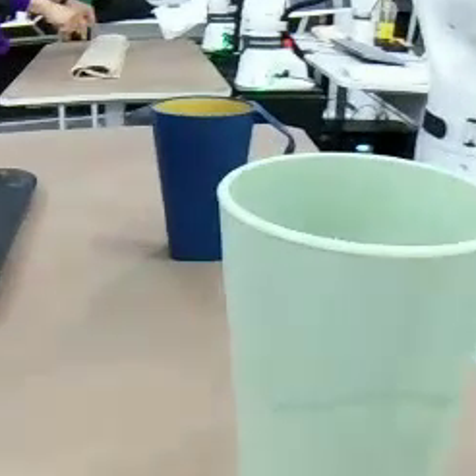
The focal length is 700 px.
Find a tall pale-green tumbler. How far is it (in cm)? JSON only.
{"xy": [362, 266], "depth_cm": 16.8}
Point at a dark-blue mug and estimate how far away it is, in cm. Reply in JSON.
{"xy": [202, 132], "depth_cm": 47.3}
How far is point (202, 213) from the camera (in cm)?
50.9
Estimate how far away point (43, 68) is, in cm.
204.9
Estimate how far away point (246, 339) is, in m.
0.20
